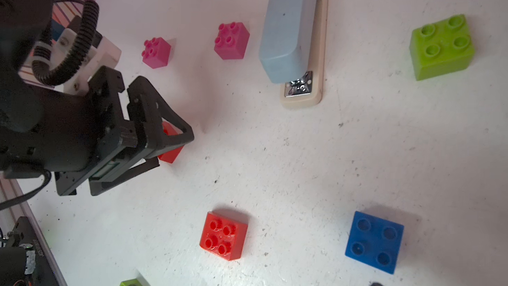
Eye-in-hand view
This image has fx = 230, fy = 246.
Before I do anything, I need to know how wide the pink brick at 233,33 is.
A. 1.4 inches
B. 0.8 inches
A
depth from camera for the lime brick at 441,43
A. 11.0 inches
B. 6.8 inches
B
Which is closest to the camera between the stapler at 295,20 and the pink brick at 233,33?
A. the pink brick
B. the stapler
B
